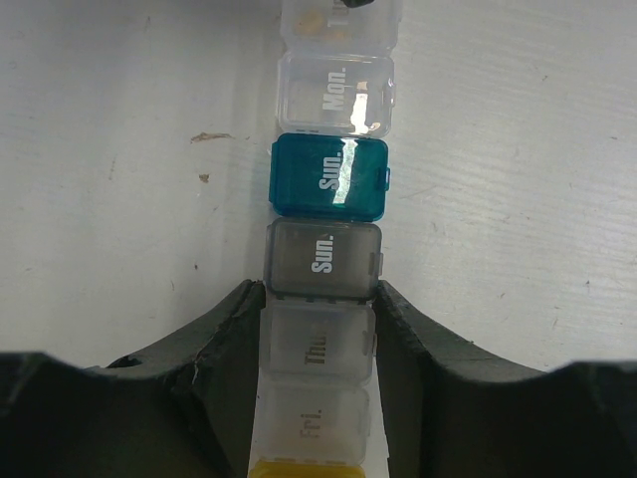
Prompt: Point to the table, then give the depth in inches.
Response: (120, 119), 6.0 inches

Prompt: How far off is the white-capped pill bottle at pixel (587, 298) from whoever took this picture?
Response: Not in the image

